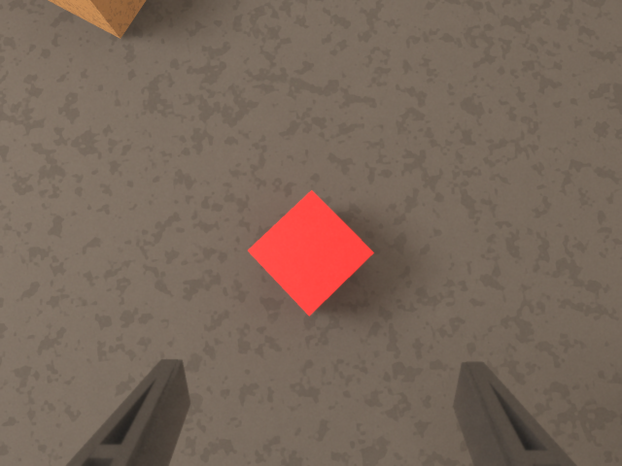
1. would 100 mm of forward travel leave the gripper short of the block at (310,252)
Nope
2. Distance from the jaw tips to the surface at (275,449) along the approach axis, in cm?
~6.2 cm
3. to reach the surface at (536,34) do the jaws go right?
Yep
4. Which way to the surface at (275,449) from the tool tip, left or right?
Left
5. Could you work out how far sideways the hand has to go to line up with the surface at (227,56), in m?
Left: 0.054 m
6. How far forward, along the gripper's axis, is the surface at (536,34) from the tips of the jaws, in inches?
~7.4 in
